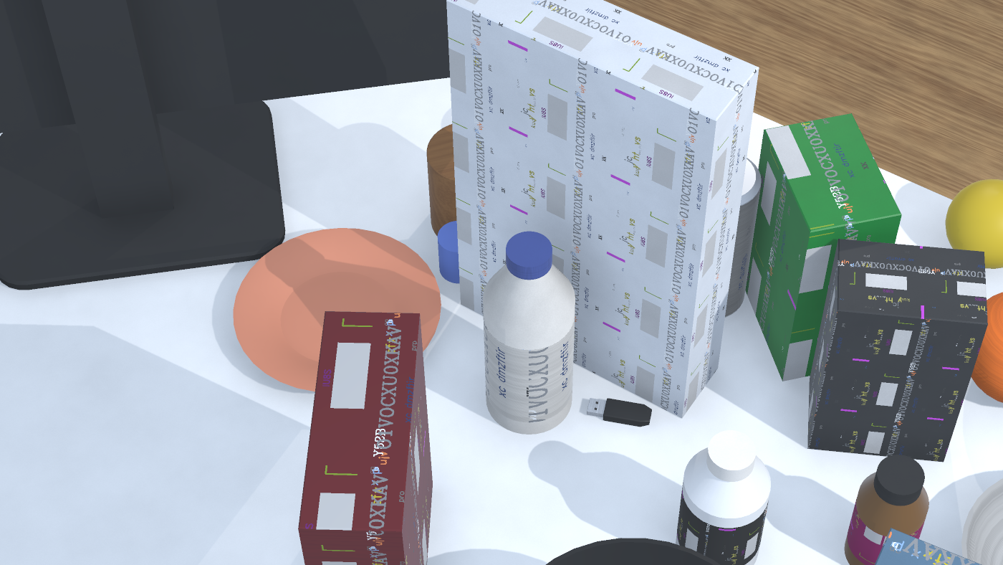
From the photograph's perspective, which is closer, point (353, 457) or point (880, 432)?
point (353, 457)

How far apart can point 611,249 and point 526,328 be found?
7.6 cm

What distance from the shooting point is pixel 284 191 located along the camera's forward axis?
4.720 ft

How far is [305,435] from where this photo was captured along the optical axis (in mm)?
1295

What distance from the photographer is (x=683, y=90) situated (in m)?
1.08

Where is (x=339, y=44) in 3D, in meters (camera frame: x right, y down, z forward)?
(-0.119, -0.174, 1.346)

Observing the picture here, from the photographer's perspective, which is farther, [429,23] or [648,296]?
[429,23]

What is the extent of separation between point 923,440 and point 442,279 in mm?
372

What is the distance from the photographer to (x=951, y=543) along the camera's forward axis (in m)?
1.24

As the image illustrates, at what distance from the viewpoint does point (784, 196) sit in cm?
123.0

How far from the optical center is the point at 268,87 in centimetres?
136.8

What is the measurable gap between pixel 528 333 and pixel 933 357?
26.2 cm

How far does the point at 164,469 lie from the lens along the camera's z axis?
50.35 inches

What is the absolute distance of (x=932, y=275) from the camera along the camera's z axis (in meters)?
1.18

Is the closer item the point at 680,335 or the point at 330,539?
the point at 330,539

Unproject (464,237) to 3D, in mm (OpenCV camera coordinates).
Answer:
(-26, -32, 1300)

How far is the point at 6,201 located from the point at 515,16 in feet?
1.66
